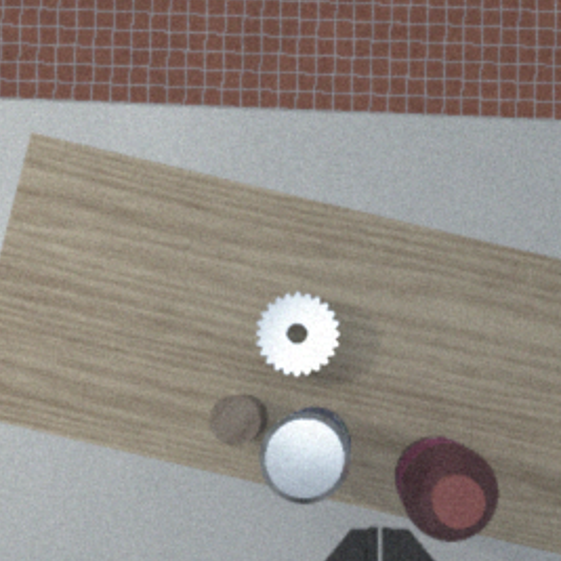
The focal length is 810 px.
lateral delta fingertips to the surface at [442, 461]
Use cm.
right 3.8 cm
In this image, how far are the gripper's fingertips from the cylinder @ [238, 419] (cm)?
37.4 cm
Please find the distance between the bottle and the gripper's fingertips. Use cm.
28.9 cm
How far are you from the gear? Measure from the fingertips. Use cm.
40.6 cm
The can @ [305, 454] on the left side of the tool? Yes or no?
yes
